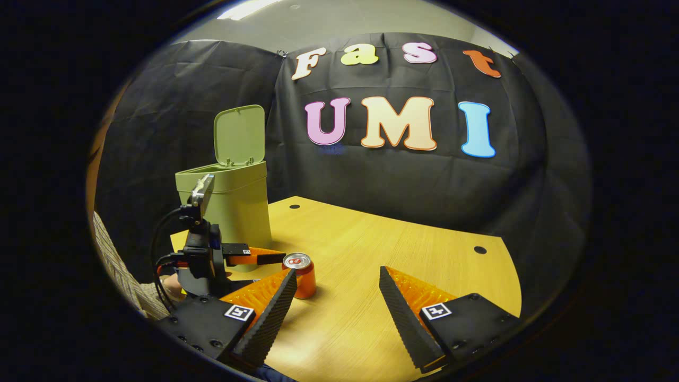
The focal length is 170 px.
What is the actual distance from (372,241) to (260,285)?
50.5cm

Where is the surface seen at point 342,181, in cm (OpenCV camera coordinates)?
(2.8, -15.8, 90.9)

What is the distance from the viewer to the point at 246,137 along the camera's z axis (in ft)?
1.30

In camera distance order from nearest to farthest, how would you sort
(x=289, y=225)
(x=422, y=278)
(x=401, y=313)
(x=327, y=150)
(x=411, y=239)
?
(x=401, y=313)
(x=422, y=278)
(x=411, y=239)
(x=289, y=225)
(x=327, y=150)

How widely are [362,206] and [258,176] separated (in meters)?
0.61

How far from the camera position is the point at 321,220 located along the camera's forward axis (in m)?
0.73

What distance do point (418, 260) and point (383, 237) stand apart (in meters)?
0.17

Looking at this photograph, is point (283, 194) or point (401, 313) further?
point (283, 194)

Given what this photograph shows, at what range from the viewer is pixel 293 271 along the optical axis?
0.454 feet

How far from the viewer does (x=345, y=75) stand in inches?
27.25

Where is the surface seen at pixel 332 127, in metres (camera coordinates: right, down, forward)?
(-0.024, -0.482, 0.829)

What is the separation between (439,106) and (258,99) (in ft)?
3.55

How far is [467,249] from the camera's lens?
48.0 centimetres

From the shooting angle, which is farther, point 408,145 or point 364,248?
point 408,145

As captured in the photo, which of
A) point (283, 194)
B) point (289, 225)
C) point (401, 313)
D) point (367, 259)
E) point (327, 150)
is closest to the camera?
point (401, 313)

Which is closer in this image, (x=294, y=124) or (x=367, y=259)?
(x=367, y=259)

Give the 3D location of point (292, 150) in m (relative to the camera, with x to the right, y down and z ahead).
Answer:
(-0.276, -0.399, 0.999)

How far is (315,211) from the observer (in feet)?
2.70

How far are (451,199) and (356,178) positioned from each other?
1.558 feet

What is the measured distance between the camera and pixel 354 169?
0.86 metres

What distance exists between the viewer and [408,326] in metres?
0.07

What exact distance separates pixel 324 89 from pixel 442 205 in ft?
3.06

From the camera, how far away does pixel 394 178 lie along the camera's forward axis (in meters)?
0.77
